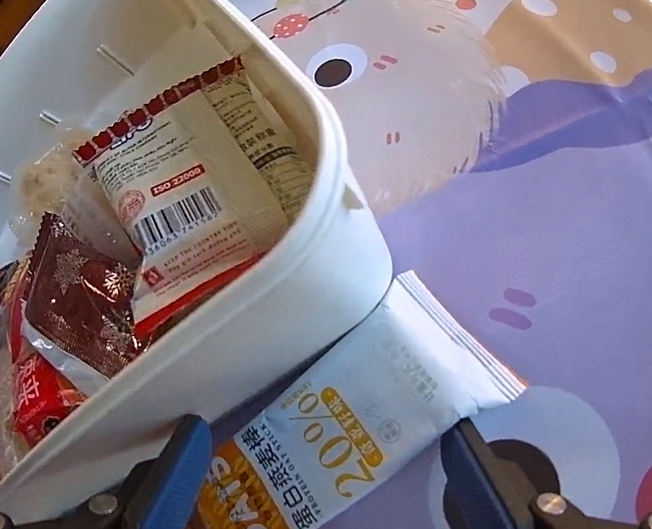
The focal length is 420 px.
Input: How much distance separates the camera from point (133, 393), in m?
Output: 0.078
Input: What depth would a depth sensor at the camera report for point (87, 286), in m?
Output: 0.130
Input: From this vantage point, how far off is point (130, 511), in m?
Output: 0.066
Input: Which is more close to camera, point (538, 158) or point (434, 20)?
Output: point (538, 158)
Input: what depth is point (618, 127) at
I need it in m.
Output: 0.131
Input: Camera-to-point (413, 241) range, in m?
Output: 0.150
